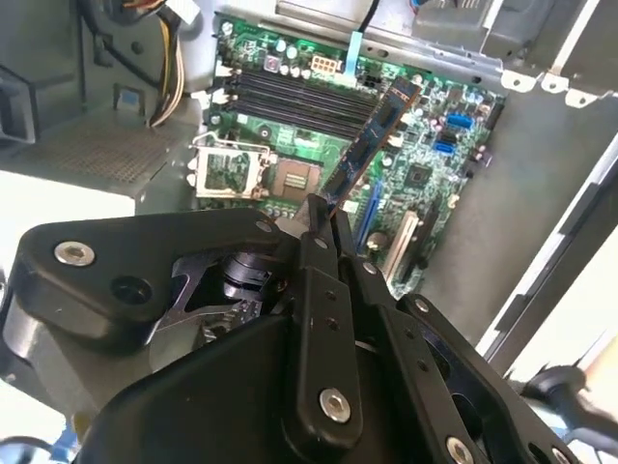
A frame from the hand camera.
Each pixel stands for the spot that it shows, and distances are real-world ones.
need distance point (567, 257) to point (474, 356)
159 millimetres.

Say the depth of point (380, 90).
317 millimetres.

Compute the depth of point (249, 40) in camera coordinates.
299 millimetres.

